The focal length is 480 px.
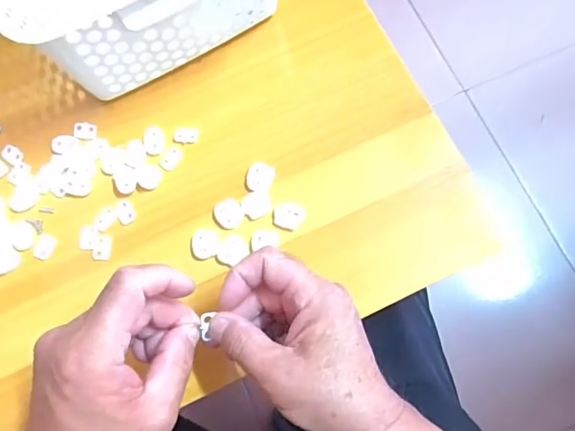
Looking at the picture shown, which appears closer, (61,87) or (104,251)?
(104,251)

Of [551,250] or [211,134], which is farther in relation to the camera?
[551,250]

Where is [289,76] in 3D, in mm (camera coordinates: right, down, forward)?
(2, -118, 411)

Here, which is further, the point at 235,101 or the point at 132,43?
the point at 235,101

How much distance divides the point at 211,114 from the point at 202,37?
61 millimetres

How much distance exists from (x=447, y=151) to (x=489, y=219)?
65.2cm

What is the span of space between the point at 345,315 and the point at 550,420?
83.5cm

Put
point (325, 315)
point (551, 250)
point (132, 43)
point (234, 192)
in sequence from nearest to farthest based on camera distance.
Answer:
point (325, 315) → point (132, 43) → point (234, 192) → point (551, 250)

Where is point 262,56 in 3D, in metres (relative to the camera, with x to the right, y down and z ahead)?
(-0.021, -0.136, 0.416)

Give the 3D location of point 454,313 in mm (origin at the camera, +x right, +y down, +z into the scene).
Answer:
(358, 209, 1039)

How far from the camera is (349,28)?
1.375 feet

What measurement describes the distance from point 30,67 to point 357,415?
0.392 metres

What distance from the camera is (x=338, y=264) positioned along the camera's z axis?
1.221 ft

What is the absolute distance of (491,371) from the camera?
0.991 m

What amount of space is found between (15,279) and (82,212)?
71mm

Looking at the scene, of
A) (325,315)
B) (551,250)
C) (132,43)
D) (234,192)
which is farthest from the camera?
(551,250)

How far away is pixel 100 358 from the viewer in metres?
0.240

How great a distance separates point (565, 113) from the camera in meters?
1.008

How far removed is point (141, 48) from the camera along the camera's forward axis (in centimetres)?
35.7

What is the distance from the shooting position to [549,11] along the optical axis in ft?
3.446

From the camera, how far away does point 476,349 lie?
101.1 cm

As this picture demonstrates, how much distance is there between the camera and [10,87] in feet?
1.382

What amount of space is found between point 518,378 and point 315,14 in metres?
0.841
